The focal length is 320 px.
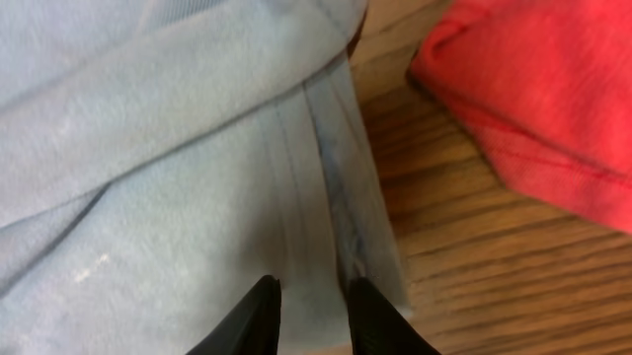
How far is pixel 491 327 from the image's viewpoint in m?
0.11

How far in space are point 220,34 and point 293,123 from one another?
0.03 metres

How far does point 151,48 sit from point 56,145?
0.05m

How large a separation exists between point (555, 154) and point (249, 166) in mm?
87

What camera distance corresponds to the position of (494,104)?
0.266ft

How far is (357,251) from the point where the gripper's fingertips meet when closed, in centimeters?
2.2

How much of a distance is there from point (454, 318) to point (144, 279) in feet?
0.36

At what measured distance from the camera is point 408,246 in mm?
106

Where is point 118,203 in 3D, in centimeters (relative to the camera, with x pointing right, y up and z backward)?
(-6.7, -0.9, -11.0)

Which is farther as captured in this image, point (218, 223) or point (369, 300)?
point (218, 223)

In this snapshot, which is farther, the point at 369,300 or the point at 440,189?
the point at 440,189

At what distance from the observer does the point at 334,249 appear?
107 mm

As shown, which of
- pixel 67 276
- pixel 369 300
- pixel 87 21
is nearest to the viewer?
pixel 369 300

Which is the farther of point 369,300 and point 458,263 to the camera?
point 458,263

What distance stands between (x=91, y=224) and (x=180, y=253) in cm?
3.3

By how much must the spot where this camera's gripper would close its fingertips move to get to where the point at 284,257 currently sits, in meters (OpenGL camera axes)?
(-0.009, 0.007, -0.014)

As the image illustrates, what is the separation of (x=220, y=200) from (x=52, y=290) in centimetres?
7.6

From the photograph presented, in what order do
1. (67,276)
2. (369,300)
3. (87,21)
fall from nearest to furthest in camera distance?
(369,300)
(87,21)
(67,276)

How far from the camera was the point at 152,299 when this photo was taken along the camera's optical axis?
0.385 ft

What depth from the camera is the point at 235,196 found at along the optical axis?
0.10 m

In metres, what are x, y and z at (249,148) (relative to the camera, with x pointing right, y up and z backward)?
(-0.020, 0.009, -0.101)

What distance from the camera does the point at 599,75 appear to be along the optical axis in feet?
0.25

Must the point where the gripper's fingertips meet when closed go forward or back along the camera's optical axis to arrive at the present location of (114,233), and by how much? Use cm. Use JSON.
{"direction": "forward", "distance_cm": 1.7}

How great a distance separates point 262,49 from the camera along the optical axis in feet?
0.30

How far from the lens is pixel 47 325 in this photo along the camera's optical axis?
0.12 m

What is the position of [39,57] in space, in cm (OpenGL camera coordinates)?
(-8.6, 3.7, -9.9)

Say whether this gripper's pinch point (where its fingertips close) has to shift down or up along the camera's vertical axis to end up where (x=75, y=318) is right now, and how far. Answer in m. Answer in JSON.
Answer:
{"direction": "down", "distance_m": 0.019}
